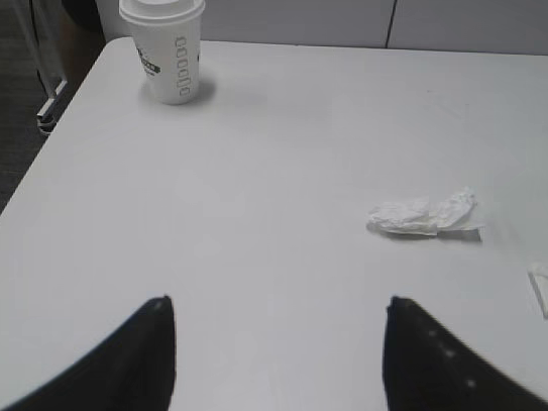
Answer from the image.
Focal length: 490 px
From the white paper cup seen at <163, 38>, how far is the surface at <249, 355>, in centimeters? approximately 32.7 cm
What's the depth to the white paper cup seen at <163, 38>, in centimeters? approximately 50.6 cm
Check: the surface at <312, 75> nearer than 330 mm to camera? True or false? false
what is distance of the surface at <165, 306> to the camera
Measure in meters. approximately 0.111 m
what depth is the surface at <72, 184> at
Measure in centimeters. approximately 48.6 cm
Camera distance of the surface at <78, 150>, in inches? approximately 20.4 in
